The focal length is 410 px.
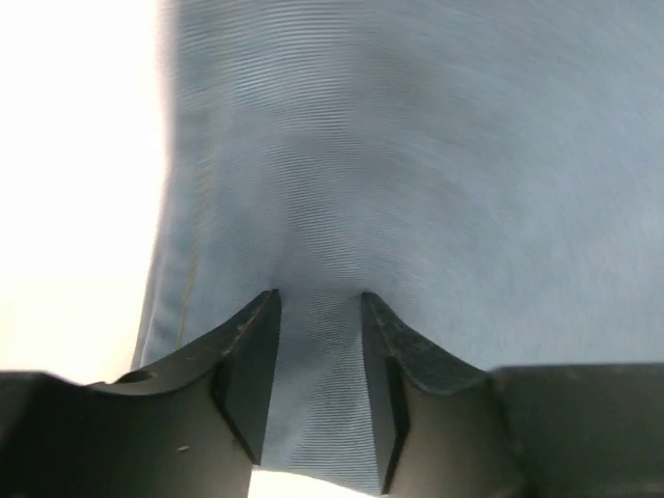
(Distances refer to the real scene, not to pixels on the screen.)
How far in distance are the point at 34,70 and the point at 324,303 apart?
121mm

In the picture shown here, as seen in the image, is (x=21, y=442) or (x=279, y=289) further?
(x=279, y=289)

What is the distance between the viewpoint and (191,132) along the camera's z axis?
0.133 metres

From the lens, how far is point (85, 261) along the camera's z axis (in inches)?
5.93

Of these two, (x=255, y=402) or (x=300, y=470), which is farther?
(x=300, y=470)

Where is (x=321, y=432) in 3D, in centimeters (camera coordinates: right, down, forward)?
(-0.4, 7.1, 15.6)

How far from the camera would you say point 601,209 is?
0.137 meters

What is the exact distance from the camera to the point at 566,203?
0.448 feet

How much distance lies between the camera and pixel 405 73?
124 millimetres

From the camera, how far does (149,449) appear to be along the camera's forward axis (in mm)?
52

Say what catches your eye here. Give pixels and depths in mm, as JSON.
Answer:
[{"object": "denim", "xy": [416, 156], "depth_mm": 132}]

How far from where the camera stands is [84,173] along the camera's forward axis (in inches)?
5.50

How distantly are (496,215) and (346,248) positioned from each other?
0.173 ft

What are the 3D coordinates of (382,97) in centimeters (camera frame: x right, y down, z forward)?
(1.6, -4.7, 12.6)

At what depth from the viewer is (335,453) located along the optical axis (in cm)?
15.7

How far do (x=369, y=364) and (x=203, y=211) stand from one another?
2.97 inches

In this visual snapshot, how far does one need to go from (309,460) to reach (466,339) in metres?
0.076

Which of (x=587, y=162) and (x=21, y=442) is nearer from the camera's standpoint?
(x=21, y=442)
